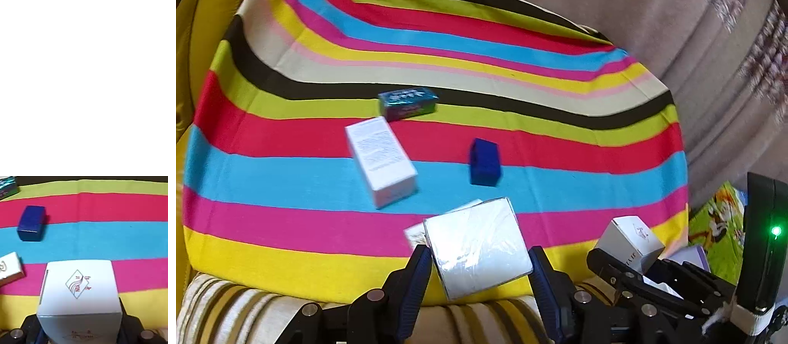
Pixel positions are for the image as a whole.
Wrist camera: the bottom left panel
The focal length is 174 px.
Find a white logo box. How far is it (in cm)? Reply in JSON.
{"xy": [80, 300], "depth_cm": 8.0}
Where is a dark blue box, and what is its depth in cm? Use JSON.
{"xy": [32, 222], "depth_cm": 21.9}
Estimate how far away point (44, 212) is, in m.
0.235
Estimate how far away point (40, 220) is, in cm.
22.2
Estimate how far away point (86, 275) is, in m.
0.093
